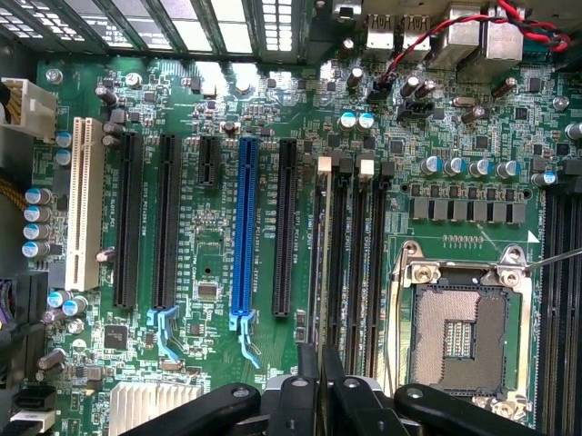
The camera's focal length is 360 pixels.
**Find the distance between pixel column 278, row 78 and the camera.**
19.1 centimetres

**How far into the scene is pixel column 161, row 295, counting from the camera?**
18.4 centimetres

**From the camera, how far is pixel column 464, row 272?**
19.1 centimetres

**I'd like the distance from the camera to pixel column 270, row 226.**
19.1 centimetres

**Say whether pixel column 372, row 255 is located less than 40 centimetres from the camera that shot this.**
yes

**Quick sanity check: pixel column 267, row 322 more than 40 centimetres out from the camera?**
no

